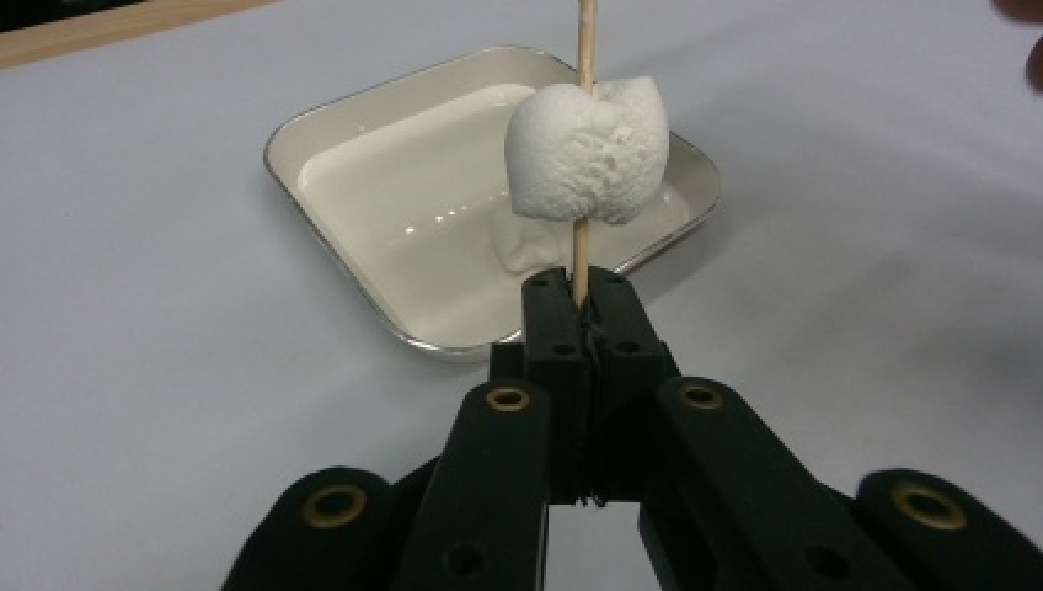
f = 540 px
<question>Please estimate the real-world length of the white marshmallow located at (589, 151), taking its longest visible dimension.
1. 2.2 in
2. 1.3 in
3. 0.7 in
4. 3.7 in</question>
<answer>2</answer>
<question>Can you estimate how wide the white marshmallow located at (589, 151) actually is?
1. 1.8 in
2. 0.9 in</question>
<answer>2</answer>
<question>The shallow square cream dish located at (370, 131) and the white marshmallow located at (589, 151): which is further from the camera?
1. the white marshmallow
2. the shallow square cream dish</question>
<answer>2</answer>
